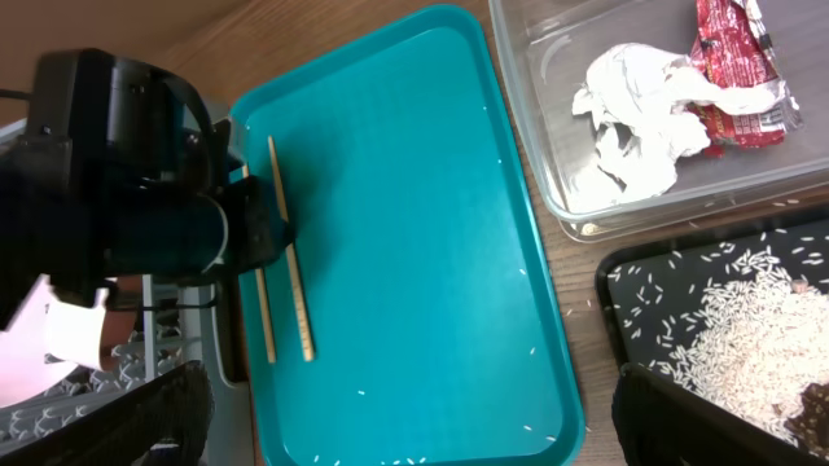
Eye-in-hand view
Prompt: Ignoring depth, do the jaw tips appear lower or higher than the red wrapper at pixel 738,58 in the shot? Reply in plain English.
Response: The jaw tips are lower in the shot.

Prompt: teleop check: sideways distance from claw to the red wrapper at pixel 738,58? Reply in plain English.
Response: The left/right displacement of the red wrapper at pixel 738,58 relative to the tool tip is 21.6 cm right.

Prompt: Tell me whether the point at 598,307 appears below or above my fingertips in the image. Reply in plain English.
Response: In the image, the point at 598,307 is above the fingertips.

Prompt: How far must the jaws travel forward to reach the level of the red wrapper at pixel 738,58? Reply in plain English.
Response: In the pointing direction, the distance still to close between the jaws and the red wrapper at pixel 738,58 is 22.9 cm.

